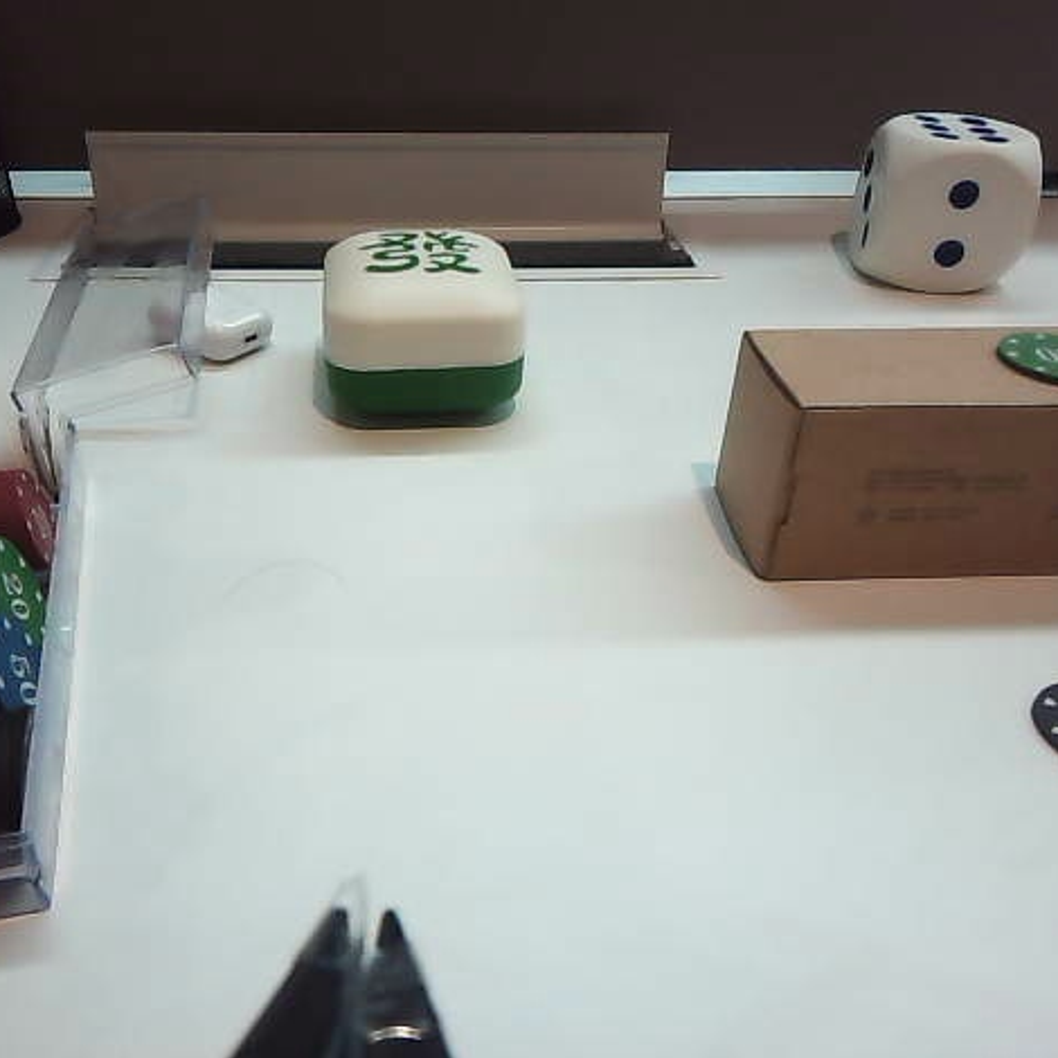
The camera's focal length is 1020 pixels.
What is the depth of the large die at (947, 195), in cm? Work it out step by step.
True size ~ 10.3 cm
Opposite edges: (934, 292), (958, 114)
Size in pixels = sqrt((958 - 934)**2 + (292 - 114)**2) = 180 px
Depth = focal length * true size / size in pixels = 1020 * 10.3 / 180 = 58.4 cm
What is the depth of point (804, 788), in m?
0.283
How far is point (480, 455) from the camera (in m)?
0.431
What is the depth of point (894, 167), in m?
0.566
